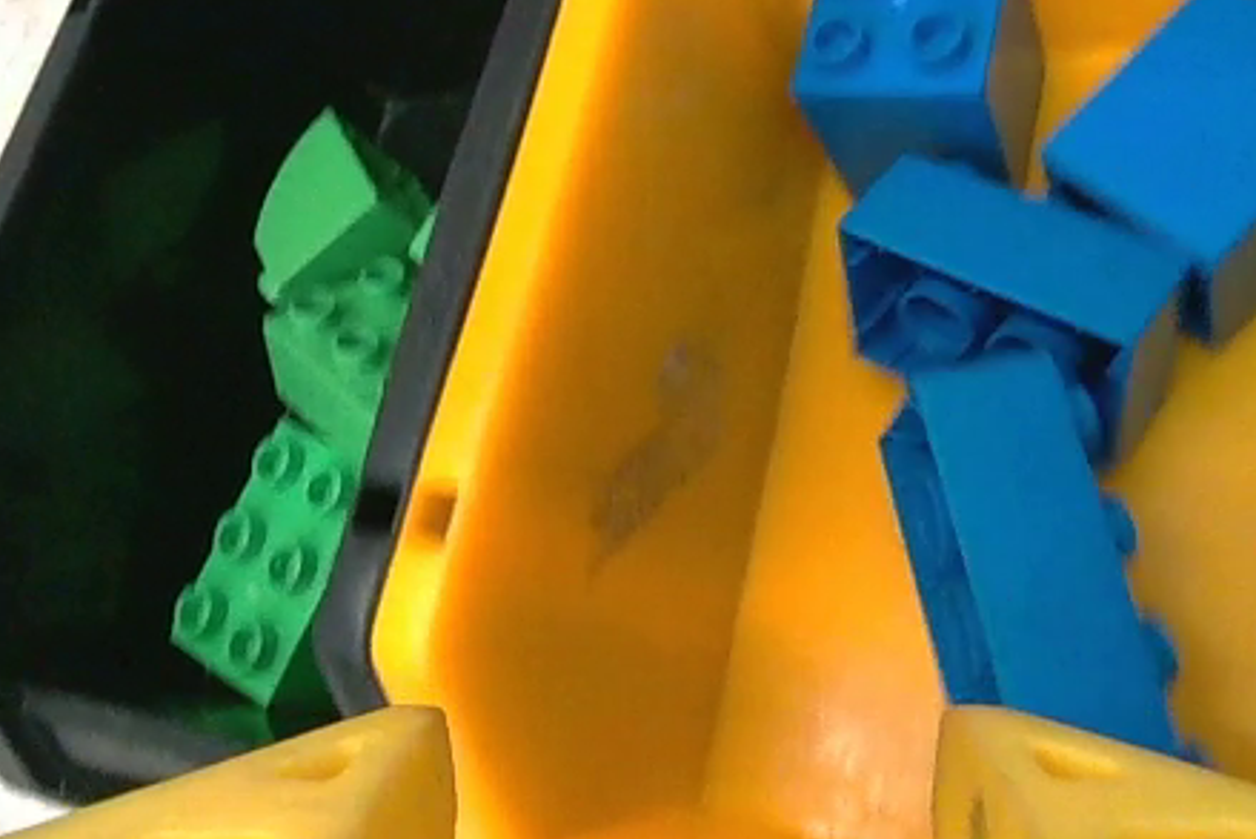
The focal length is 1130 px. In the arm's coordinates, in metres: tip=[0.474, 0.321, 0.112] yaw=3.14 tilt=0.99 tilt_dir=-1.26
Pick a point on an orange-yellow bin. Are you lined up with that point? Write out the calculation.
Orange-yellow bin: at (716, 327)
Spot straight below the gripper: (870, 805)
Error right in the picture ≈ -0.022 m
Error up in the picture ≈ 0.073 m
Picture right, in the arm's axes = (cos(yaw), sin(yaw)) = (cos(3.14), sin(3.14)) = (-1.000, 0.002)
Picture up, in the arm's axes = (-sin(yaw), cos(yaw)) = (-0.002, -1.000)
Move = error right * picture right + error up * picture up = -0.022 * (-1.000, 0.002) + 0.073 * (-0.002, -1.000) = (0.022, -0.073) m
Target = tip + move = (0.474, 0.321) + (0.022, -0.073) = (0.496, 0.248) m
Length of the move = sqrt(0.022^2 + (-0.073)^2) = 0.076 m
Lined up (within 0.02 m)? 0.076 >= 0.02, so no
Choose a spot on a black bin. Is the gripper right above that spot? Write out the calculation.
Black bin: at (141, 127)
Spot straight below the gripper: (870, 805)
Error right in the picture ≈ -0.132 m
Error up in the picture ≈ 0.128 m
Picture right, in the arm's axes = (cos(yaw), sin(yaw)) = (cos(3.14), sin(3.14)) = (-1.000, 0.002)
Picture up, in the arm's axes = (-sin(yaw), cos(yaw)) = (-0.002, -1.000)
Move = error right * picture right + error up * picture up = -0.132 * (-1.000, 0.002) + 0.128 * (-0.002, -1.000) = (0.132, -0.128) m
Target = tip + move = (0.474, 0.321) + (0.132, -0.128) = (0.606, 0.193) m
Length of the move = sqrt(0.132^2 + (-0.128)^2) = 0.184 m
Lined up (within 0.02 m)? 0.184 >= 0.02, so no
